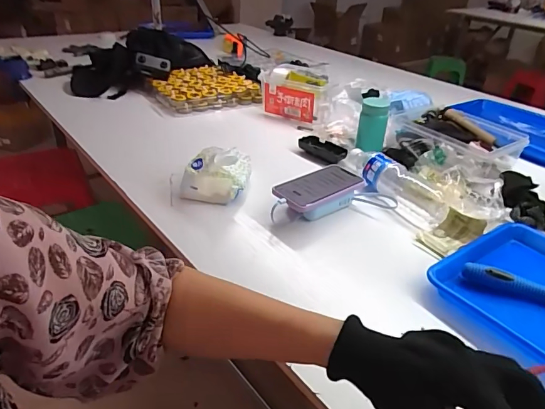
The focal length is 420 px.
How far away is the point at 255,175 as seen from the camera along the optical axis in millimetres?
797

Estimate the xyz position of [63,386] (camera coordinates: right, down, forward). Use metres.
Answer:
(-0.175, 0.152, 0.347)

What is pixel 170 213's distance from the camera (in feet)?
2.267

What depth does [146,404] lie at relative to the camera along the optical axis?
1.207 meters

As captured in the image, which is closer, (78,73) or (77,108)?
(77,108)

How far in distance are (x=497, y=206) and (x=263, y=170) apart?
0.429 metres

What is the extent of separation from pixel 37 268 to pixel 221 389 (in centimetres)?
109.2

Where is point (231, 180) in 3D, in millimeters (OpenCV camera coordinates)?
(-70, -41, 716)

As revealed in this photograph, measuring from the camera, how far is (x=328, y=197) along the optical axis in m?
0.681

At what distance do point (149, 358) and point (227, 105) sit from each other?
84.8cm

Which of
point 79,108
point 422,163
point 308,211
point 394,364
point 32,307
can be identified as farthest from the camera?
point 79,108

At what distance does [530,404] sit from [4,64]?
4.550ft

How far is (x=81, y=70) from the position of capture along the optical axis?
1.267 m

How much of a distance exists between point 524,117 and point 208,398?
47.23 inches

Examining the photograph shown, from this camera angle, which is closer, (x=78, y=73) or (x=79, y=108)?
(x=79, y=108)

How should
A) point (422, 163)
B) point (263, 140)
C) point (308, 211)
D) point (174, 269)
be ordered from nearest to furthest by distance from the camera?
point (174, 269) < point (308, 211) < point (422, 163) < point (263, 140)

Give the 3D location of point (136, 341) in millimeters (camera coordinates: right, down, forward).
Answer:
(-110, 111, 337)

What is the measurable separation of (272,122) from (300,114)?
74 millimetres

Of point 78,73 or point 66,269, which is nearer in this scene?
point 66,269

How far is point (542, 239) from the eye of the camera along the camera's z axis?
2.172 feet

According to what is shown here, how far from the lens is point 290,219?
690 millimetres

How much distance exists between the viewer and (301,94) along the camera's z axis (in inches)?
40.25

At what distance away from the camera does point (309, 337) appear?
1.041ft
